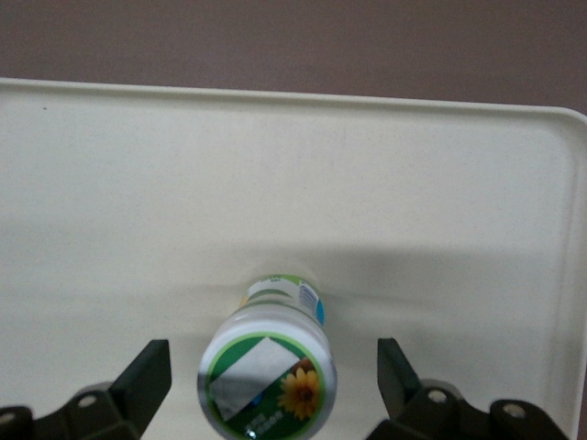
[request] What vertical jog, in the end effector's frame, puts the fingertips in line with the green gum at column 269, row 376? Roughly is fine.
[reply] Down by 2 millimetres
[request] How distant is the cream tray at column 413, row 183 from the gripper fingertips? Roughly is fine.
[reply] 122 millimetres
